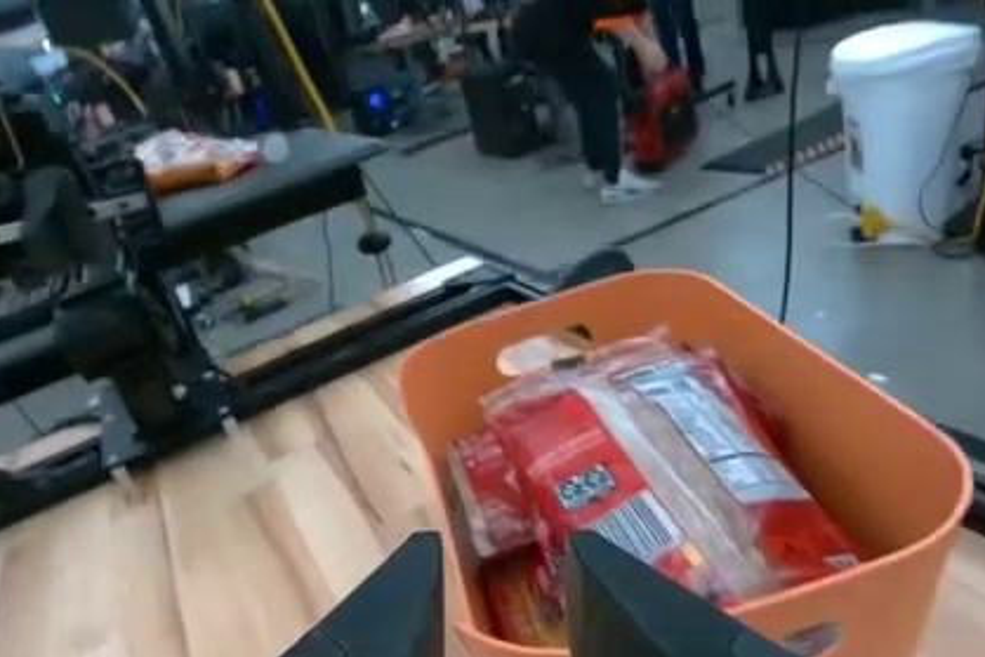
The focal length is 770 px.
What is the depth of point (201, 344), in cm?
76.7
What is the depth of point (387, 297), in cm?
88.2
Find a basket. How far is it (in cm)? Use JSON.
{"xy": [882, 469], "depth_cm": 29.0}
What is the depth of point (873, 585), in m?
0.225
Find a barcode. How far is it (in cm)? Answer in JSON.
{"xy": [637, 526], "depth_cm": 30.0}
